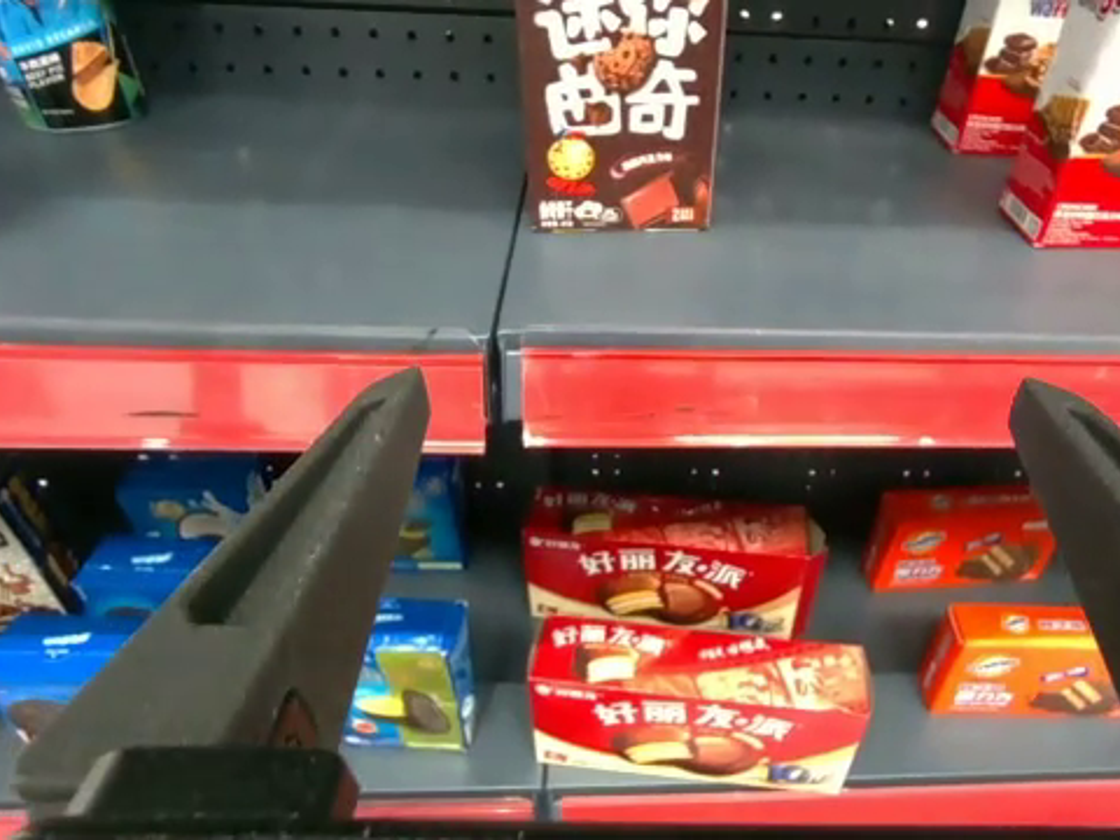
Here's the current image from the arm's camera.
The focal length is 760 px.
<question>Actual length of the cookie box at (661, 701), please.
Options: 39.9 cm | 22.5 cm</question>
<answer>22.5 cm</answer>
